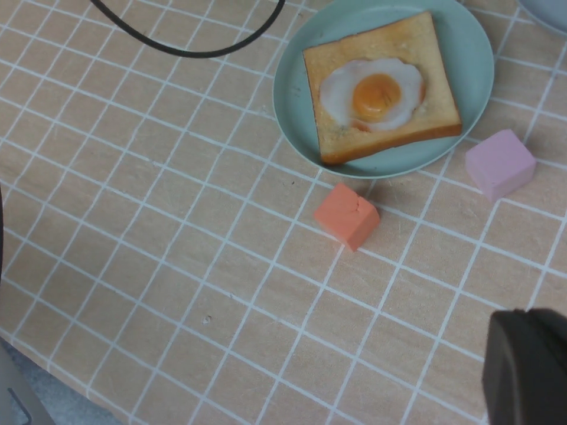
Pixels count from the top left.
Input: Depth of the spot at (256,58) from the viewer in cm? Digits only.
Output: 52.5
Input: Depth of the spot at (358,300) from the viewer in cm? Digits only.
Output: 41.5
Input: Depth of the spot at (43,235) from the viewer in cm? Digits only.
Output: 52.8
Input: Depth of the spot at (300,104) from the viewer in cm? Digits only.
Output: 48.4
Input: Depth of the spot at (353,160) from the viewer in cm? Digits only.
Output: 45.2
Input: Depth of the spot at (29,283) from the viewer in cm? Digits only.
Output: 51.5
